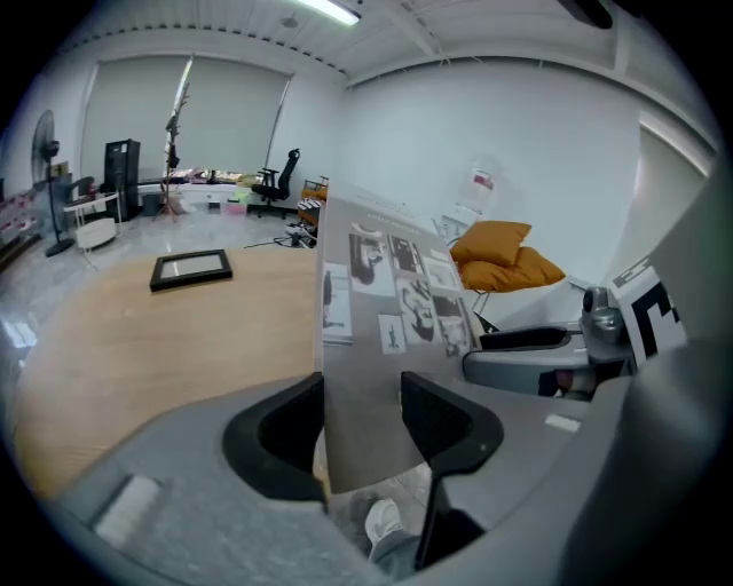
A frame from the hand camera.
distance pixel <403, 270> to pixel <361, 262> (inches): 1.4
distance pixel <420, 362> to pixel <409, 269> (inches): 2.8
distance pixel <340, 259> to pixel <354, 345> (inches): 2.3
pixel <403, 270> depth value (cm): 13.5
